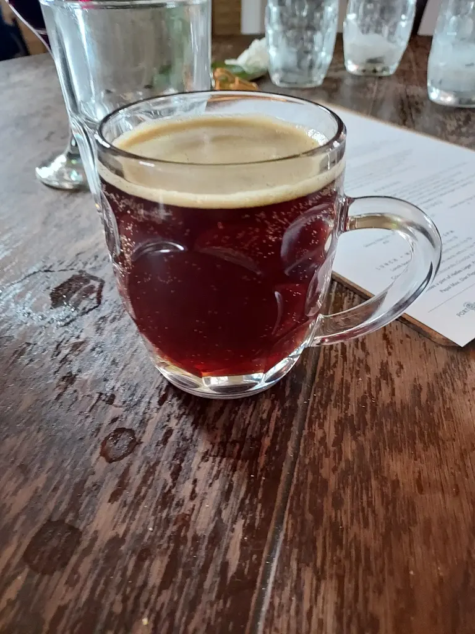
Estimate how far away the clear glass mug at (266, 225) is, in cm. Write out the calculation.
Opposite edges: (105, 238), (441, 238)
True size ~ 15.4 cm
Apparent size = 441 - 105 = 336 px
Focal length ~ 440 px
Depth = focal length * true size / apparent size = 440 * 15.4 / 336 = 20.2 cm
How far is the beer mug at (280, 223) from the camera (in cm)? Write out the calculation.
Opposite edges: (106, 242), (440, 242)
True size ~ 15.3 cm
Apparent size = 440 - 106 = 334 px
Depth = focal length * true size / apparent size = 440 * 15.3 / 334 = 20.2 cm
